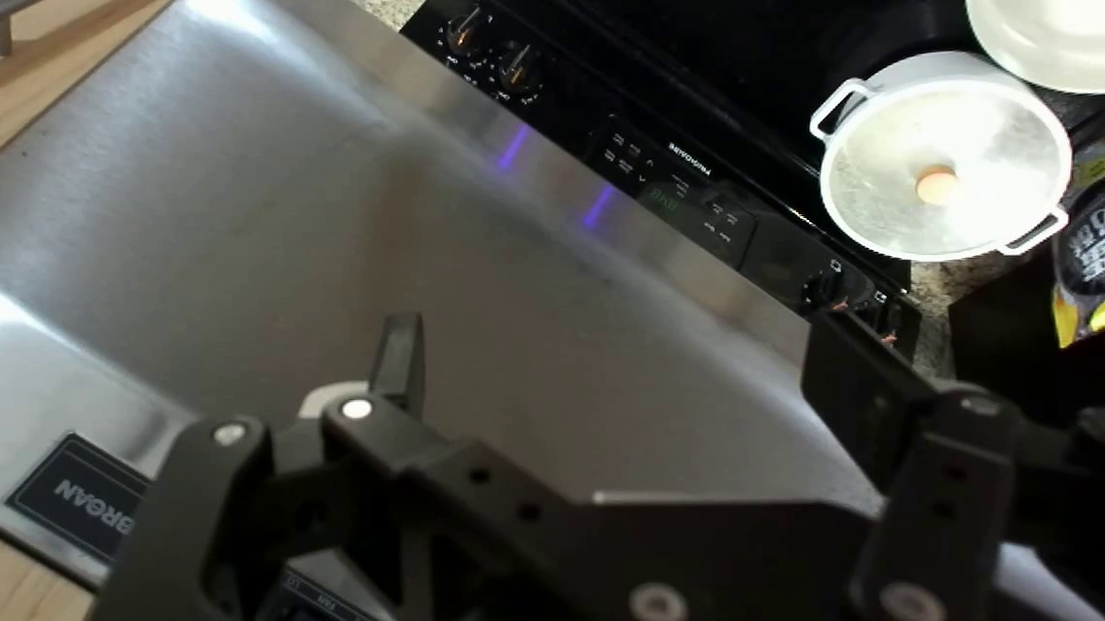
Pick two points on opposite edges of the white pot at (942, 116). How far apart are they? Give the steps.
Physical size ≈ 25.1 cm
Edge pixels: (933, 52), (950, 259)
Size in pixels = √((950 − 933)² + (259 − 52)²) = 208 px
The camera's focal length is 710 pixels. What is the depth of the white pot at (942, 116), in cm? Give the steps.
Depth = focal length × physical size ÷ size in pixels = 710 × 25.1 ÷ 208 = 85.7 cm
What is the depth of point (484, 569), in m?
0.08
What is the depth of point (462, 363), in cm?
25.0
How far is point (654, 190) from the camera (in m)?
0.88
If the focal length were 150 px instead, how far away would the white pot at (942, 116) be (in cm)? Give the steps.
Depth = focal length × physical size ÷ size in pixels = 150 × 25.1 ÷ 208 = 18.1 cm
